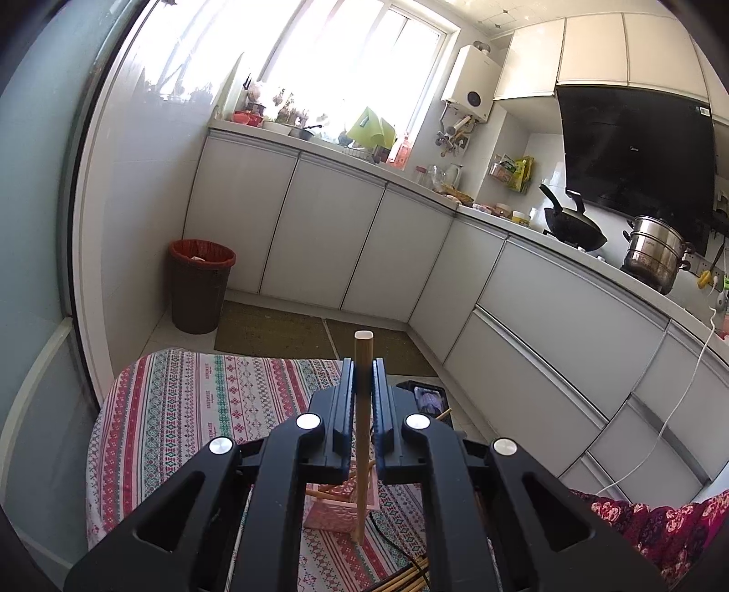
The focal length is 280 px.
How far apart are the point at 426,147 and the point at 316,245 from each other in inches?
42.94

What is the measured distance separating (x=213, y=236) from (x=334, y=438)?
118.1 centimetres

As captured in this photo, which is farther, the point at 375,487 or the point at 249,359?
the point at 249,359

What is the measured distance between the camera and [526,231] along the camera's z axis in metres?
0.890

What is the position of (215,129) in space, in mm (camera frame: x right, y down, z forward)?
(-582, -660, 836)

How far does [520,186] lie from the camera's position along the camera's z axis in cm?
145.7

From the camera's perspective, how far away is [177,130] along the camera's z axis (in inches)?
21.78

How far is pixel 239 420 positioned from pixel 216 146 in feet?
3.275

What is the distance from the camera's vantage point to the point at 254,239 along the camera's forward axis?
3.603 ft

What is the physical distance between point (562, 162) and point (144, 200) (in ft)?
6.468

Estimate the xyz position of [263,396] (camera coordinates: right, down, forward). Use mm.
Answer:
(-187, 182, 472)

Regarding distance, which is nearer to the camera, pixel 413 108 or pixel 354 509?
pixel 354 509

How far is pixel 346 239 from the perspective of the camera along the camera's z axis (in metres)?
1.224

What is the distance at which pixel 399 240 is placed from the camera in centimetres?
129.9

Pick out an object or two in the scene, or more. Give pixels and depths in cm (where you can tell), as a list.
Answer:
- upright chopstick (363, 437)
- pink basket (340, 512): 25.5 cm

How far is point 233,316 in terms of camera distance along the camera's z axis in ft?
3.657

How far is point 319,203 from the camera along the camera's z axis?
1.115 m

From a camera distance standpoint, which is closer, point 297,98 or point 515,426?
point 515,426
